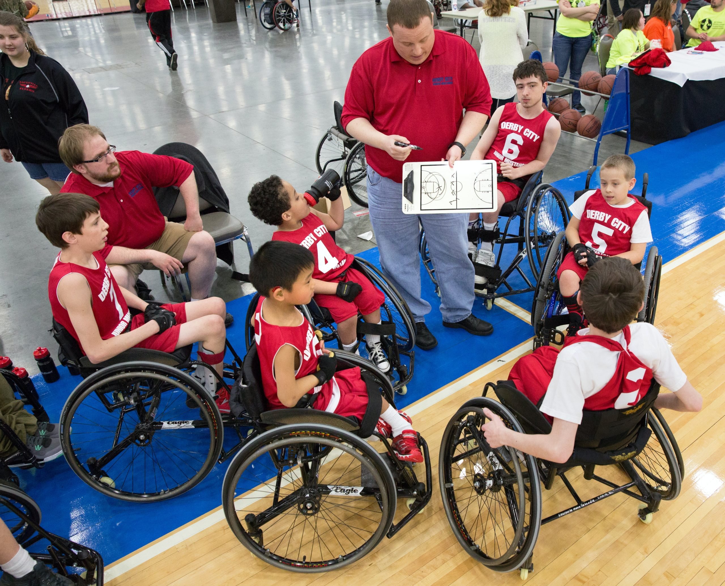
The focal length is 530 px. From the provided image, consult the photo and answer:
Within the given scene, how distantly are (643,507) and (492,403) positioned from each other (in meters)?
0.86

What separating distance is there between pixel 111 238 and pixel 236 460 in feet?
5.13

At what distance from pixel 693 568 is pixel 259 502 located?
1.59 m

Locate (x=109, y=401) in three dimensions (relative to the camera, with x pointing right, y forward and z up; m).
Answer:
(-1.32, 2.77, -0.56)

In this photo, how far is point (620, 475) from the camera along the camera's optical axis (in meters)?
2.15

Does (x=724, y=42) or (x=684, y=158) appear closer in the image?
(x=684, y=158)

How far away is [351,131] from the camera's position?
2.42 m

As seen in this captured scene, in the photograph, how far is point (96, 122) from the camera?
21.2ft

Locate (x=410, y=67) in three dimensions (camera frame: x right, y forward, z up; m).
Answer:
(0.21, 2.29, 0.97)

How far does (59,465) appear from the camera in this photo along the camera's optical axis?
2367mm

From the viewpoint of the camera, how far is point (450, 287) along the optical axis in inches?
113

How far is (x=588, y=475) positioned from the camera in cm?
184

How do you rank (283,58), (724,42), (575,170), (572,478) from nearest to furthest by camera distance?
(572,478) → (575,170) → (724,42) → (283,58)

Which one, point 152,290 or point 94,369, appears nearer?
point 94,369

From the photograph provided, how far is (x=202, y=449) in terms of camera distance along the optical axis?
95.5 inches

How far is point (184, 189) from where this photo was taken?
9.45ft

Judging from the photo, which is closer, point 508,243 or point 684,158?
point 508,243

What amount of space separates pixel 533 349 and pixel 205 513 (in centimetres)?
181

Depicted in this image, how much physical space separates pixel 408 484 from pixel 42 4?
17488mm

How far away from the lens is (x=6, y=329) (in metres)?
3.24

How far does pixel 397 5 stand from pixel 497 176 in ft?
4.29

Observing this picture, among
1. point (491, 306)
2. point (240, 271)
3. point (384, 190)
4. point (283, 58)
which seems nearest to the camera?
point (384, 190)

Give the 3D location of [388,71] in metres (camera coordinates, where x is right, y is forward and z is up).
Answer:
(0.11, 2.30, 0.96)
